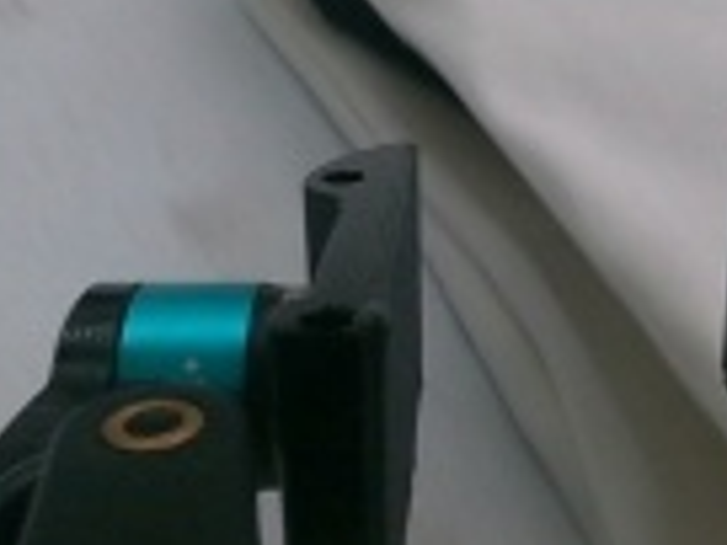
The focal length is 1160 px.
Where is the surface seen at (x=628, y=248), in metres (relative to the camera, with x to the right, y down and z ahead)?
(0.033, -0.003, 0.141)

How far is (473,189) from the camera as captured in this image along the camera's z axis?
0.162m

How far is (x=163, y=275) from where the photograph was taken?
15.1 cm

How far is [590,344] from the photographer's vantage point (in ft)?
0.484

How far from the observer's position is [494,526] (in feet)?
0.451

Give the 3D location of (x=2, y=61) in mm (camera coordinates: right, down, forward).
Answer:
(-50, -30, 166)

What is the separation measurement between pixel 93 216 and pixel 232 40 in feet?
0.124

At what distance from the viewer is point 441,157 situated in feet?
0.541

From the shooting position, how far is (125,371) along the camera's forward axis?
85 millimetres

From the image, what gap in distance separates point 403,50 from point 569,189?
40 mm

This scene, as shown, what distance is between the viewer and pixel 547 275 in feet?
0.503

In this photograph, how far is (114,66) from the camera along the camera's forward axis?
0.169m

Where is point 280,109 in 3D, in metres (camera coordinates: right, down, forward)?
(-0.012, -0.024, 0.168)

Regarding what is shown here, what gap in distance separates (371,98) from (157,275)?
0.042 m

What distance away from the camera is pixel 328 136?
16.7cm
